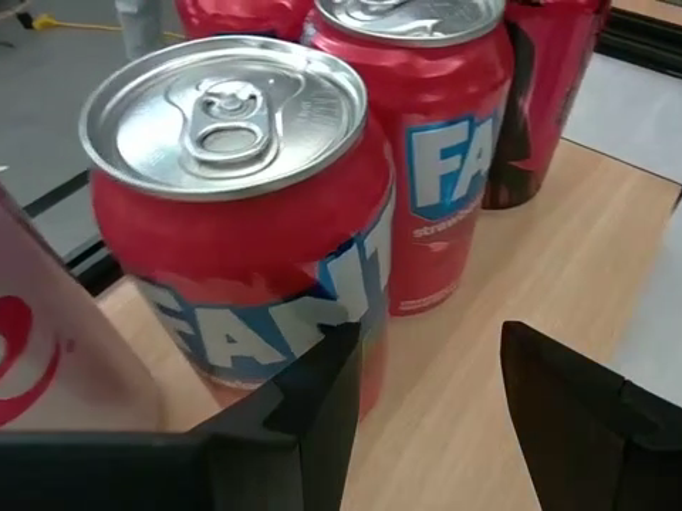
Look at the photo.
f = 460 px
Need to know the nearer one: the point at (x=74, y=131) or the point at (x=257, y=226).
the point at (x=257, y=226)
Could you tell me how far apart the point at (x=461, y=317) and the point at (x=257, y=226) really are?
0.136 m
The point at (x=201, y=68) nearer to the lens than the point at (x=461, y=317)? True or false?
true
